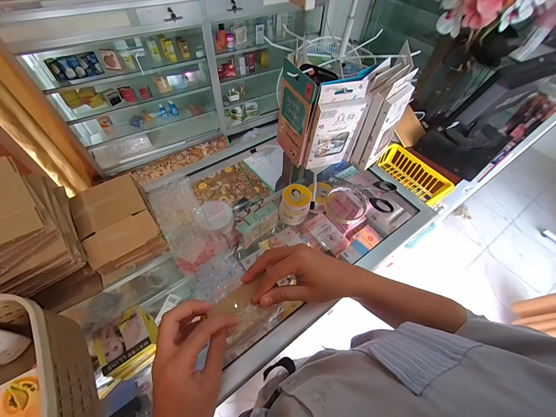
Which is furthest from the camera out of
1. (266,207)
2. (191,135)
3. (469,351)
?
(191,135)

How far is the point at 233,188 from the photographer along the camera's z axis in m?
1.760

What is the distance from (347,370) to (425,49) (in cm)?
264.3

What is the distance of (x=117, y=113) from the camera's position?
149.5 cm

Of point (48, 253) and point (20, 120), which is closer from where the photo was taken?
point (48, 253)

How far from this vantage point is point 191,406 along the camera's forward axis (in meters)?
0.229

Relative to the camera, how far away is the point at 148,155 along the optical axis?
173.4 cm

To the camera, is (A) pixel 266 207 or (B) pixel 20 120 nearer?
(A) pixel 266 207

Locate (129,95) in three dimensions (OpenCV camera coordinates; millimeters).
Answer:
(-912, -694, 1445)

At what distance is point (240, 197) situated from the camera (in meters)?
1.716

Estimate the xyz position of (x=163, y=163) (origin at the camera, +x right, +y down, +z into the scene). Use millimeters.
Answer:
(-849, -337, 1738)

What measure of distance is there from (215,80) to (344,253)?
5.141ft

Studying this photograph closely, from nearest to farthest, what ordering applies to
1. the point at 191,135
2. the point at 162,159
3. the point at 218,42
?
1. the point at 218,42
2. the point at 162,159
3. the point at 191,135

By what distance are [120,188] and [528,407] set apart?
0.524m

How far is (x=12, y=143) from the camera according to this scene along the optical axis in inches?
24.93

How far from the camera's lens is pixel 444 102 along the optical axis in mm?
1003

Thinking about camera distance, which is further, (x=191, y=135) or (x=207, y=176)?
(x=191, y=135)

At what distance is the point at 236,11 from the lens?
1422 millimetres

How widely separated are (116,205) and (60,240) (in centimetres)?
8.8

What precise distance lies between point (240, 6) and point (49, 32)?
0.983 m

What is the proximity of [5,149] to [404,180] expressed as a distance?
1204mm

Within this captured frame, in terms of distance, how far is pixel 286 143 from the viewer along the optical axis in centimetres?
40.8

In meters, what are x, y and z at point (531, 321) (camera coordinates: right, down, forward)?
(1.289, 0.571, 1.194)
